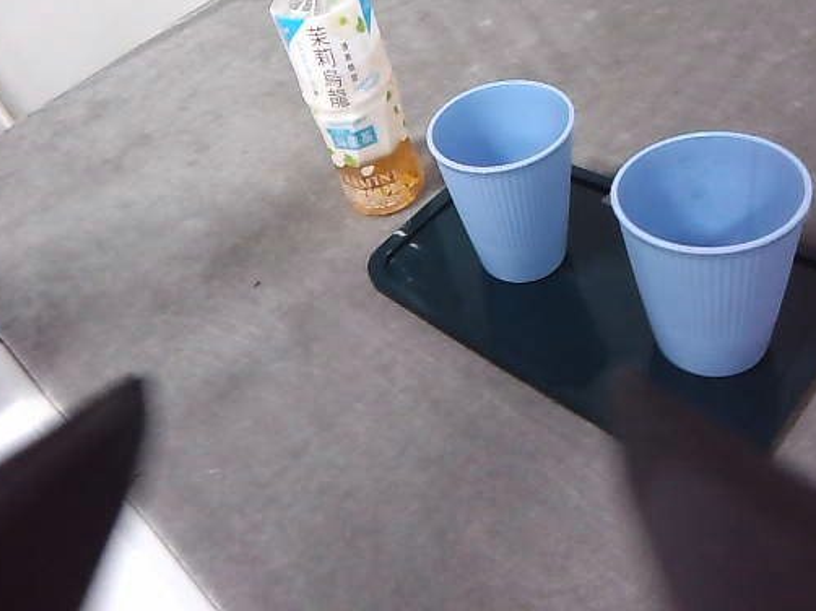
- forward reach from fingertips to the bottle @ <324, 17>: 34.0 cm
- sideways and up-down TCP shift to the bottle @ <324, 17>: left 3.2 cm / up 2.7 cm
